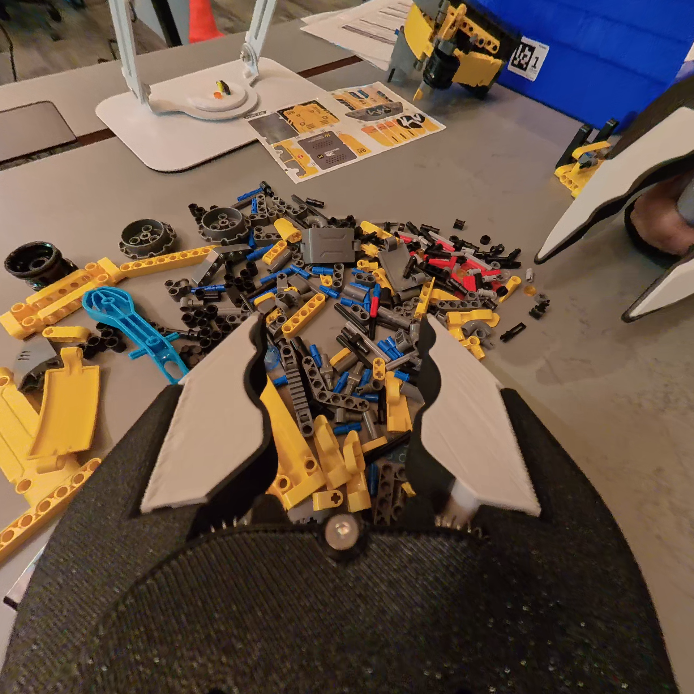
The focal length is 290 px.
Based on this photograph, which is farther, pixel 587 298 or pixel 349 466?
pixel 587 298

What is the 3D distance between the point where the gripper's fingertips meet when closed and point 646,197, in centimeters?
24.4

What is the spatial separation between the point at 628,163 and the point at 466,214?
0.11m

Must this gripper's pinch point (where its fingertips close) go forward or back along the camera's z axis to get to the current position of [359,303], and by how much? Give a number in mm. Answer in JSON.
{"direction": "forward", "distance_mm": 54}

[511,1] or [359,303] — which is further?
[511,1]

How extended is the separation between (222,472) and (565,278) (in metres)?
0.27

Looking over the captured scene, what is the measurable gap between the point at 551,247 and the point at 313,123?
280 millimetres

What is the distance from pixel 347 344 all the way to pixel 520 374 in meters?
0.11

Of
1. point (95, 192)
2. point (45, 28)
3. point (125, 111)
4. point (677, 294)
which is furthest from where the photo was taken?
point (45, 28)

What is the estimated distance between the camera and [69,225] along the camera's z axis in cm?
23.7

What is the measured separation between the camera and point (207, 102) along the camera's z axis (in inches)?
12.26

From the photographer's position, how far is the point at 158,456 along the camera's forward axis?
6.9cm

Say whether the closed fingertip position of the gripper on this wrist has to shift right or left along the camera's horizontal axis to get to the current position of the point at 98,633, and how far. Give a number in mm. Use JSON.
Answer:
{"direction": "left", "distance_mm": 36}

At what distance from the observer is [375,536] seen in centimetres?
5.1

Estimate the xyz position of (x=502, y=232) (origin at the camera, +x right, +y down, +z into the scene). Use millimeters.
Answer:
(134, -99, 251)

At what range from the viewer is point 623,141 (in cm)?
16.8

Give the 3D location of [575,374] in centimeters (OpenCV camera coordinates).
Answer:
(14.9, 1.8, 19.0)

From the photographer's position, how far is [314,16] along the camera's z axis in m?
0.47

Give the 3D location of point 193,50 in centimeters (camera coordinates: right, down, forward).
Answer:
(-20.9, -40.4, 39.6)

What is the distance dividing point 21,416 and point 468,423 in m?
0.22

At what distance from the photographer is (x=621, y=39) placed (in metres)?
0.28

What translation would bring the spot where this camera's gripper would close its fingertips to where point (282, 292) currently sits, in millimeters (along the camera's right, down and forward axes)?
(-43, -22, 44)

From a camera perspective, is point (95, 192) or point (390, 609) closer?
point (390, 609)

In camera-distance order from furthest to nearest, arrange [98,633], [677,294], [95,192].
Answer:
[95,192] > [677,294] > [98,633]

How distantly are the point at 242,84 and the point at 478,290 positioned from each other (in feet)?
1.22

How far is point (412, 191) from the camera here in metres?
0.27

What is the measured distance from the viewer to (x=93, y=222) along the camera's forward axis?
0.24 meters
